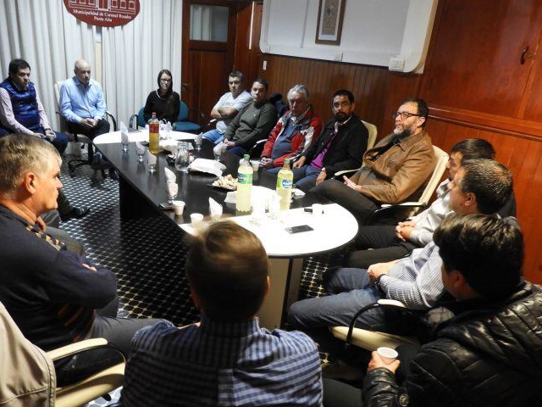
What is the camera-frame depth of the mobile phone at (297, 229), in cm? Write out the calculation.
Edge pixels: (286, 231), (312, 227)
Physical span parallel to the image plane: about 13.0 cm
Apparent span = sqrt((312 - 286)^2 + (231 - 227)^2) = 26 px
Focal length: about 440 px
Depth = focal length * physical span / apparent span = 440 * 13.0 / 26 = 220.0 cm
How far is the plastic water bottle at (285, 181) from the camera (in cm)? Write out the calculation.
Edge pixels: (286, 158), (282, 210)
Physical span parallel to the image plane: about 28.5 cm
Apparent span = sqrt((286 - 282)^2 + (210 - 158)^2) = 52 px
Depth = focal length * physical span / apparent span = 440 * 28.5 / 52 = 241.2 cm
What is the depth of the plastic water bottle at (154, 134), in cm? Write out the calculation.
Edge pixels: (154, 112), (153, 155)
Physical span parallel to the image plane: about 33.5 cm
Apparent span = sqrt((154 - 153)^2 + (155 - 112)^2) = 43 px
Depth = focal length * physical span / apparent span = 440 * 33.5 / 43 = 342.8 cm
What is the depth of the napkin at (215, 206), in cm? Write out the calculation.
Edge pixels: (212, 197), (213, 219)
Physical span parallel to the image plane: about 11.0 cm
Apparent span = sqrt((213 - 212)^2 + (219 - 197)^2) = 22 px
Depth = focal length * physical span / apparent span = 440 * 11.0 / 22 = 220.0 cm
